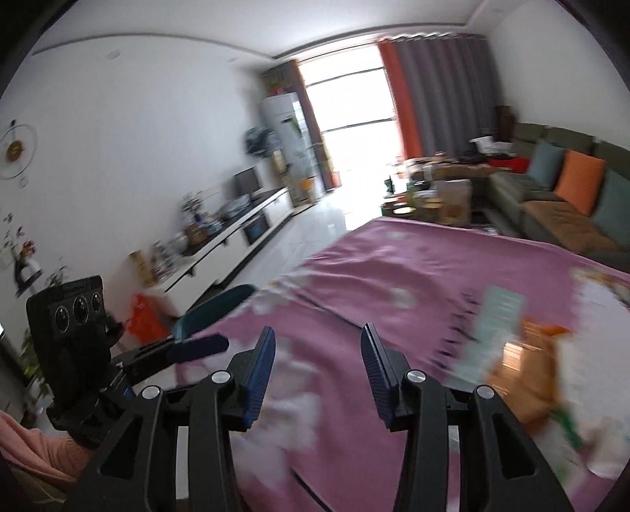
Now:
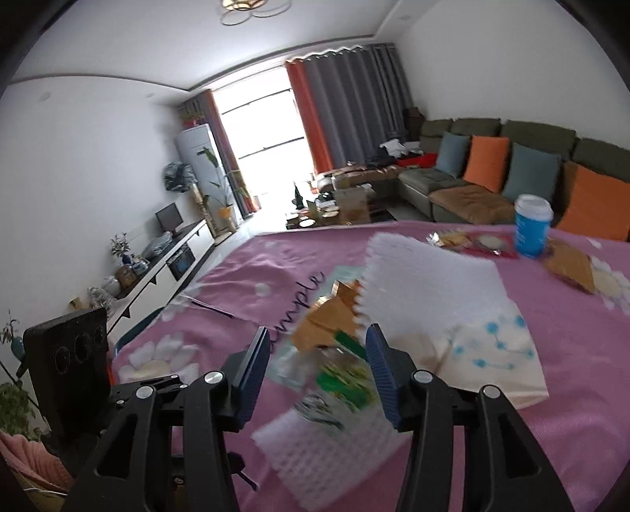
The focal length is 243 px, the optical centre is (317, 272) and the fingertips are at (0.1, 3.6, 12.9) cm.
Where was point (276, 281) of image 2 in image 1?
[420, 290]
